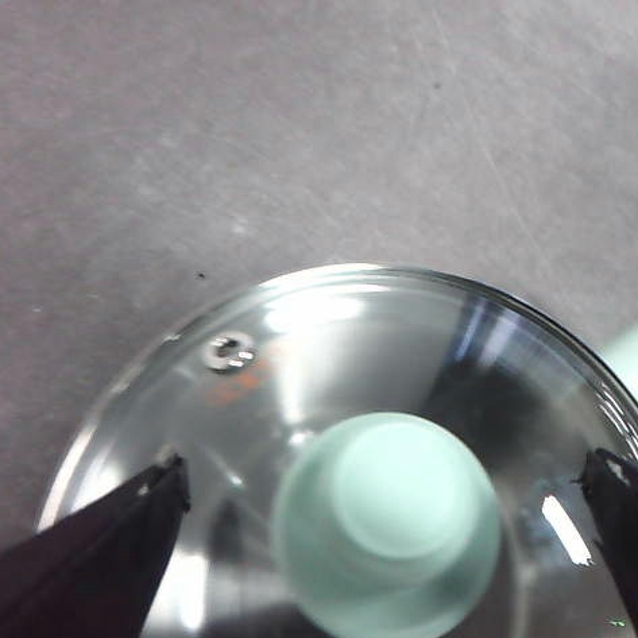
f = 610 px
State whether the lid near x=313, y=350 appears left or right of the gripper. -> I'm going with left.
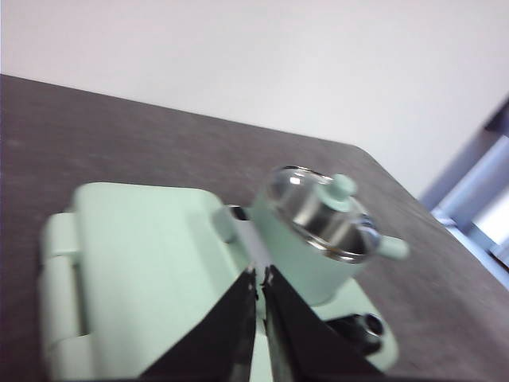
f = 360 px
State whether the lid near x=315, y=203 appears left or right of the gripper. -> I'm going with right.
